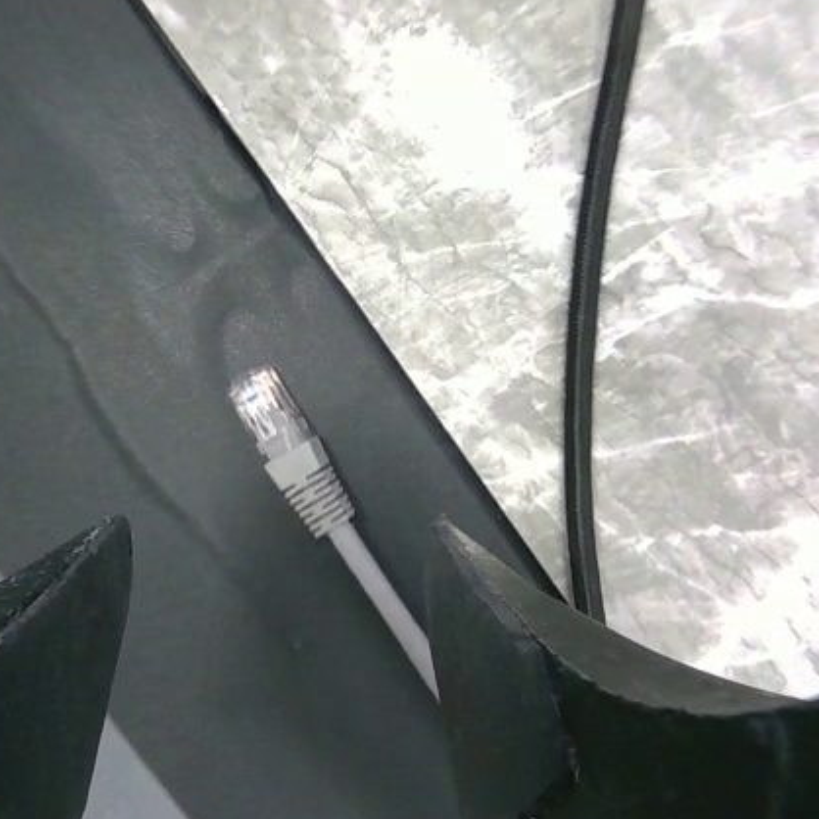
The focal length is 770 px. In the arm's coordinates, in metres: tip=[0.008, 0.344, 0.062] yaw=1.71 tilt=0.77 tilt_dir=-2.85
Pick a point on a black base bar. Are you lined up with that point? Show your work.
Black base bar: pixel (51, 373)
Going straight down, the gripper lands at: (306, 500)
Error right in the picture ≈ -0.066 m
Error up in the picture ≈ 0.032 m
Picture right, in the arm's axes = (cos(yaw), sin(yaw)) = (cos(1.71), sin(1.71)) = (-0.139, 0.990)
Picture up, in the arm's axes = (-sin(yaw), cos(yaw)) = (-0.990, -0.139)
Move = error right · picture right + error up · picture up = -0.066 · (-0.139, 0.990) + 0.032 · (-0.990, -0.139) = (-0.023, -0.070) m
Goal = tip + move = (0.008, 0.344) + (-0.023, -0.070) = (-0.015, 0.274) m
Distance to move = √((-0.023)² + (-0.070)²) = 0.074 m
Lined up (within 0.02 m)? 0.074 ≥ 0.02, so no
